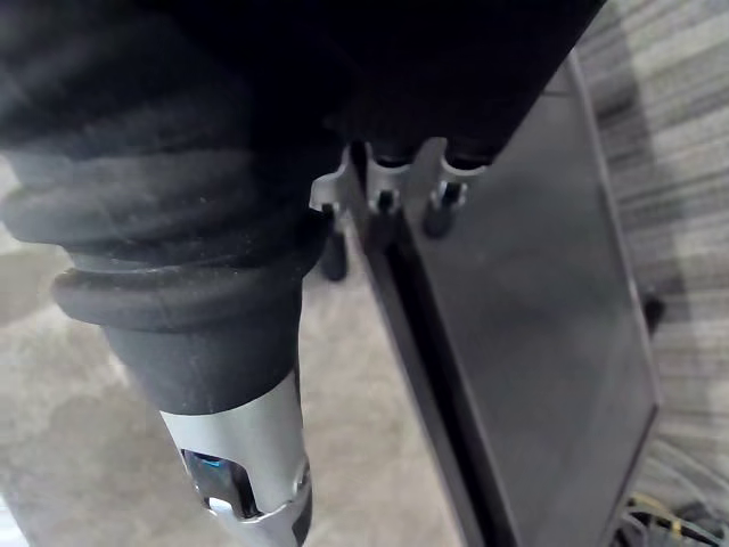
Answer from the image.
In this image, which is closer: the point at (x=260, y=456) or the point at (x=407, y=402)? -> The point at (x=260, y=456).
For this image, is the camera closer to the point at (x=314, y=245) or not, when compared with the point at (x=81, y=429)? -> Yes.
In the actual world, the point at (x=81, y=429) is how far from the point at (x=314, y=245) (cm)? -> Approximately 16.1 centimeters.
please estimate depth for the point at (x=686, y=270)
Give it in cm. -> Approximately 50.5 centimeters.
